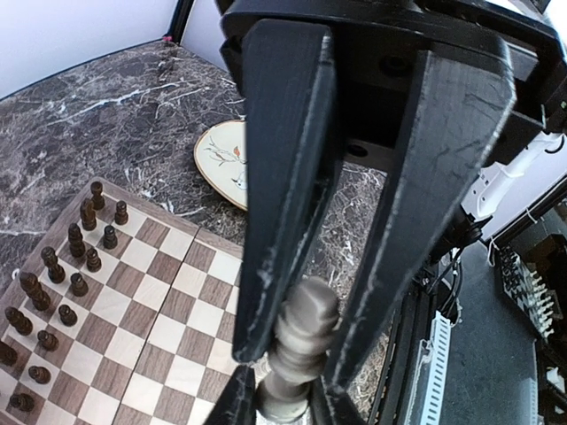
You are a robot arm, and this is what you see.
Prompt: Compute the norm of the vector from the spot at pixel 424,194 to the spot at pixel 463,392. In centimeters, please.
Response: About 50.6 centimeters, straight-line.

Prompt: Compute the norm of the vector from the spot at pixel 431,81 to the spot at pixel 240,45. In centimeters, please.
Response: About 5.3 centimeters, straight-line.

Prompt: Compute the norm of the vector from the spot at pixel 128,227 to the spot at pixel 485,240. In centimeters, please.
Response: About 80.7 centimeters, straight-line.

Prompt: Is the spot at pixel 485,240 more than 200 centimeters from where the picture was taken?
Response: No.

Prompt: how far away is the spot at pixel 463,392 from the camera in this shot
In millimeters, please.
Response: About 363 millimeters from the camera.

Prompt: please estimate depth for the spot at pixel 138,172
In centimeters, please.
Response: About 37.5 centimeters from the camera.

